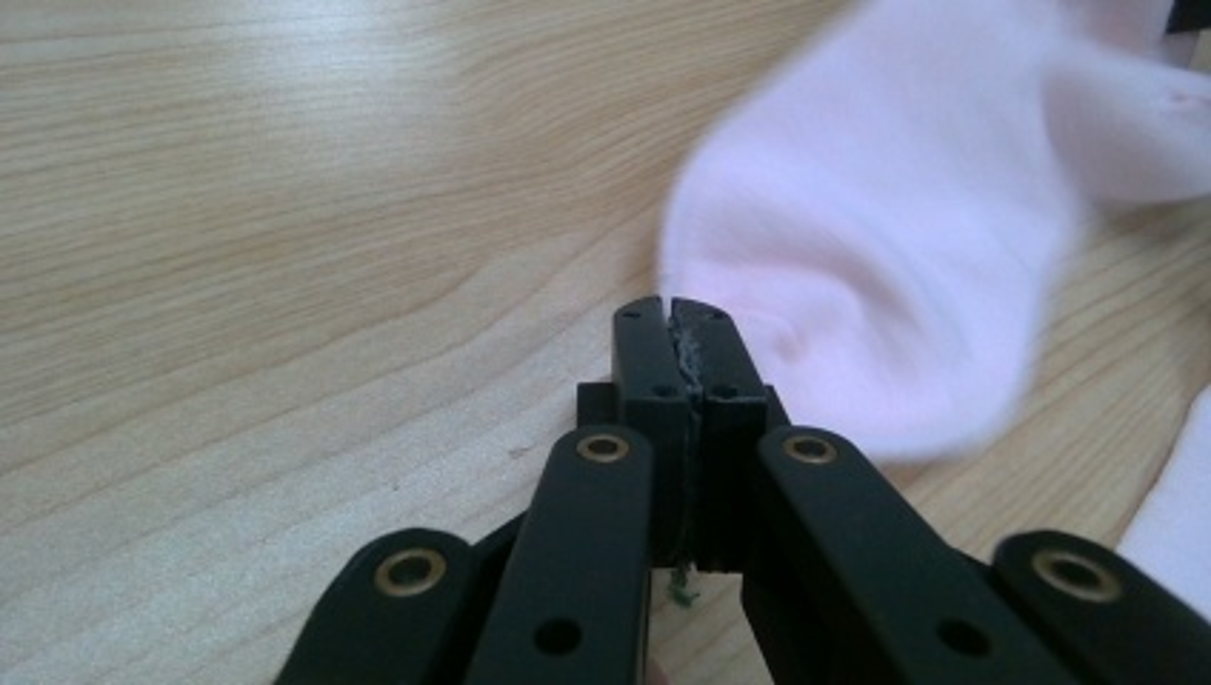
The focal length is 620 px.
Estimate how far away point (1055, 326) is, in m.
0.14
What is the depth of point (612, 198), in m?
0.13
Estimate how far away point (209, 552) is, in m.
0.09
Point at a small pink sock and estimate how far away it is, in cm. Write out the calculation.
Position in the image: (889, 192)
Edge pixels: (798, 54), (1055, 276)
Size in pixels = √((1055 − 798)² + (276 − 54)²) = 340 px
True size ≈ 8.7 cm
Distance from the camera = focal length × true size / size in pixels = 620 × 8.7 / 340 = 15.9 cm
